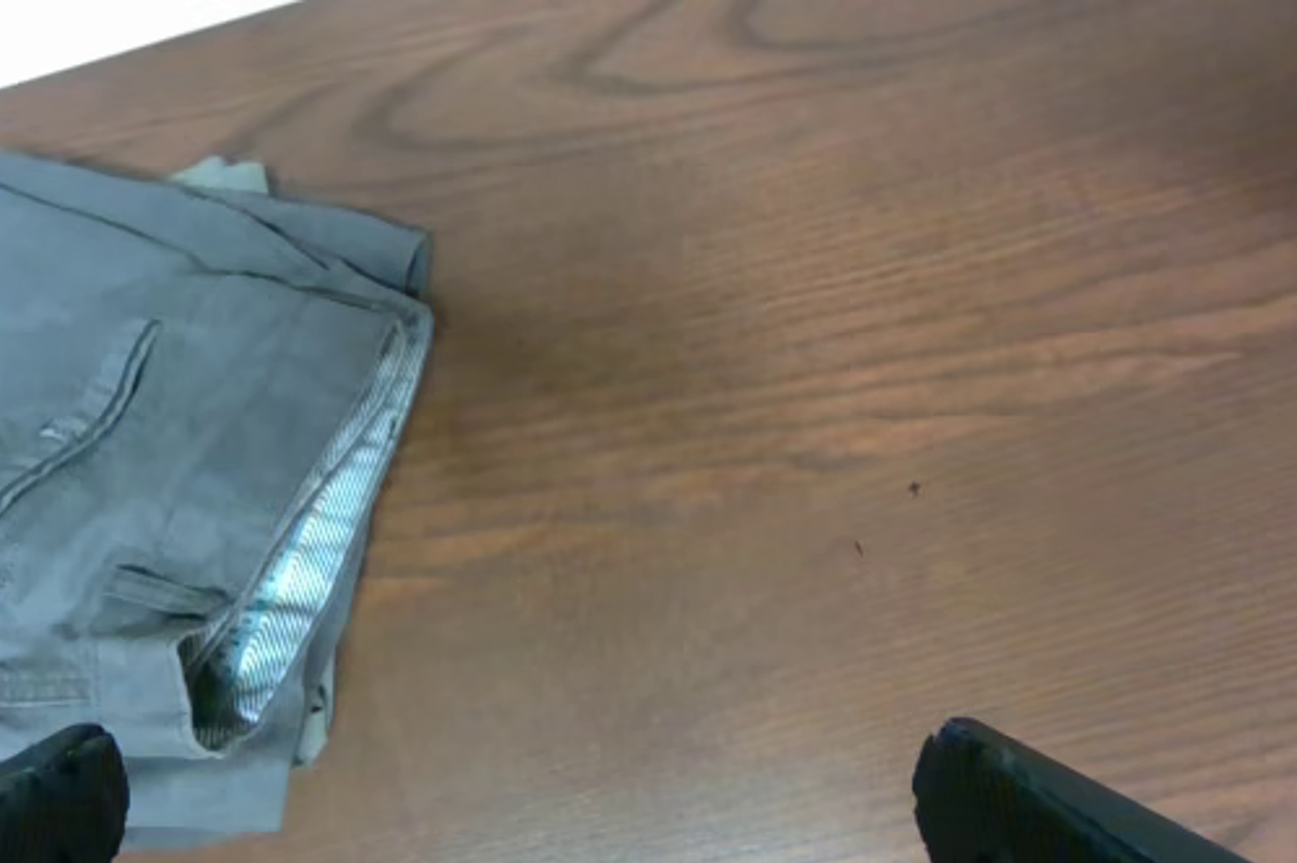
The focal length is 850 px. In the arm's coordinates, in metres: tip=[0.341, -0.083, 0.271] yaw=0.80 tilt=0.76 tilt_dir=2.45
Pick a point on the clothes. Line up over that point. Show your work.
Clothes: pixel (76, 495)
Going straight down, the gripper lands at: (567, 744)
Offset right in the picture ≈ -0.182 m
Offset up in the picture ≈ 0.087 m
Picture right, in the arm's axes = (cos(yaw), sin(yaw)) = (cos(0.80), sin(0.80)) = (0.697, 0.717)
Picture up, in the arm's axes = (-sin(yaw), cos(yaw)) = (-0.717, 0.697)
Move = offset right × picture right + offset up × picture up = -0.182 × (0.697, 0.717) + 0.087 × (-0.717, 0.697) = (-0.189, -0.070) m
Goal = tip + move = (0.341, -0.083) + (-0.189, -0.070) = (0.152, -0.153) m
Distance to move = √((-0.189)² + (-0.070)²) = 0.202 m
Lined up to begin with (within 0.02 m)? 0.202 ≥ 0.02, so no
